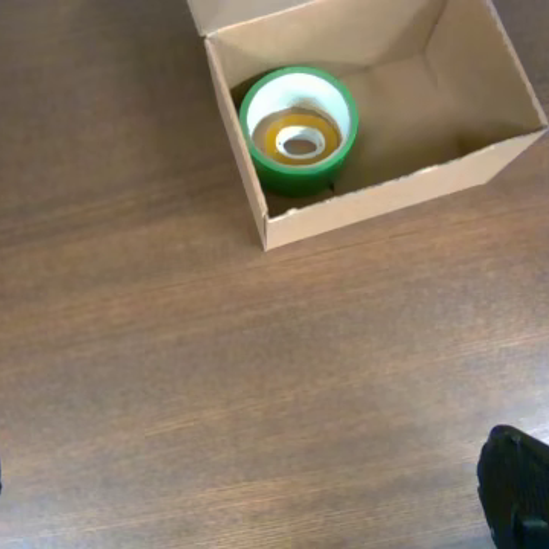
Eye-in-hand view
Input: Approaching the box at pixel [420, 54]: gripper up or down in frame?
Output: up
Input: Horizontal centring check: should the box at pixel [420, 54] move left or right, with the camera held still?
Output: left
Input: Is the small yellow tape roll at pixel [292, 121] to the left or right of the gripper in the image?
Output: right
